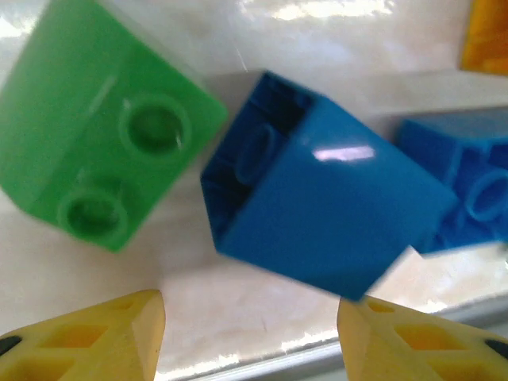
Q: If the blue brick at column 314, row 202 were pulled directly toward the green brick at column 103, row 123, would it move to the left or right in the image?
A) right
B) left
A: B
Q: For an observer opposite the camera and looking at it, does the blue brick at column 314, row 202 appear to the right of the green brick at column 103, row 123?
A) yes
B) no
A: B
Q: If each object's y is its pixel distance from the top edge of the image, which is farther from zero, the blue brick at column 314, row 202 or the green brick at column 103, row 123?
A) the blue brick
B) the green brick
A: A
